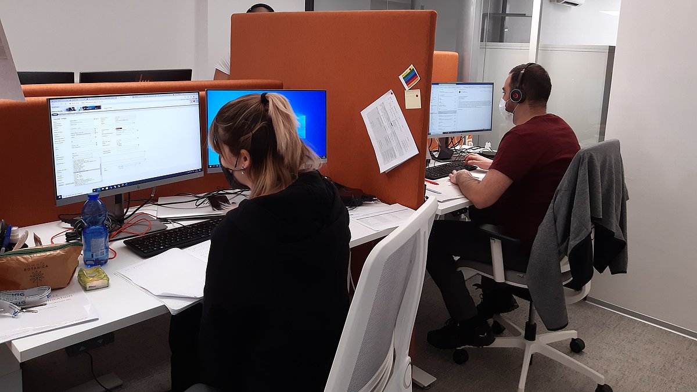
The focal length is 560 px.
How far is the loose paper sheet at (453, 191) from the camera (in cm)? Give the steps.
Edge pixels: (426, 189), (484, 175)
True size ≈ 26.3 cm
Apparent size = √((484 - 426)² + (189 - 175)²) = 60 px
Distance = focal length · true size / apparent size = 560 · 26.3 / 60 = 245.5 cm
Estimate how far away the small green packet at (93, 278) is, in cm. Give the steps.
Edge pixels: (77, 278), (109, 278)
True size ≈ 8.0 cm
Apparent size = 109 - 77 = 32 px
Distance = focal length · true size / apparent size = 560 · 8.0 / 32 = 140.0 cm
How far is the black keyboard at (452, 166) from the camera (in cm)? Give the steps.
Edge pixels: (425, 177), (474, 166)
True size ≈ 25.6 cm
Apparent size = √((474 - 425)² + (177 - 166)²) = 50 px
Distance = focal length · true size / apparent size = 560 · 25.6 / 50 = 286.7 cm
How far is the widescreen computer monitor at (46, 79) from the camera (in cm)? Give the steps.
Edge pixels: (18, 78), (74, 78)
True size ≈ 20.3 cm
Apparent size = 74 - 18 = 56 px
Distance = focal length · true size / apparent size = 560 · 20.3 / 56 = 203.0 cm
